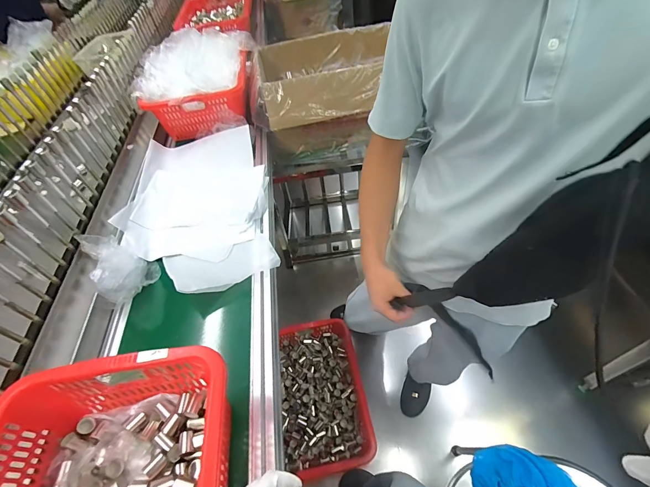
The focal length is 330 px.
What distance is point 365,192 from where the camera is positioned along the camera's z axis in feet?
2.159

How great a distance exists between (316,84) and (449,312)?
85.3 centimetres

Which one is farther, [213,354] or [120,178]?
[120,178]

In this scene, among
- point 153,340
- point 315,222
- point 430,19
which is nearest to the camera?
point 430,19

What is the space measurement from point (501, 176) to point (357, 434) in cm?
105.4

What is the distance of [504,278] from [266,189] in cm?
70.6

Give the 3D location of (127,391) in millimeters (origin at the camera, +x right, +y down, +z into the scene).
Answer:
(-356, 268, 592)

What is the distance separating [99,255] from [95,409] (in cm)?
36.6

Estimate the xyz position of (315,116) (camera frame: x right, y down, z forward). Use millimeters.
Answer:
(-34, -446, 1155)

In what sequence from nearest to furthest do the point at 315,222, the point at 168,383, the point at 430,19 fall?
the point at 430,19 → the point at 168,383 → the point at 315,222

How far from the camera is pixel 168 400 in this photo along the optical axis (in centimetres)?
60.4

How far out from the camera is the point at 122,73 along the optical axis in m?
1.190

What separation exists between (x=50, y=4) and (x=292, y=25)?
4.463 ft

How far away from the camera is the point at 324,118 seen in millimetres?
1165

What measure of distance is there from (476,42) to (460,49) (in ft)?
0.068

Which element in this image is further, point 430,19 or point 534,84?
point 430,19

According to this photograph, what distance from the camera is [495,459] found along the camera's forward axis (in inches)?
25.76

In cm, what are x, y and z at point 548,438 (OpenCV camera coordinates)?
(94.1, 82.2, 138.5)

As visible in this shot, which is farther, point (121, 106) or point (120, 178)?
point (121, 106)

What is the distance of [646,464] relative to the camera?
0.287 meters

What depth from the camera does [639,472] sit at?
29.5 centimetres

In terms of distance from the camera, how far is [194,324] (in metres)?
0.849

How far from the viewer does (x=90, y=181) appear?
1005 millimetres
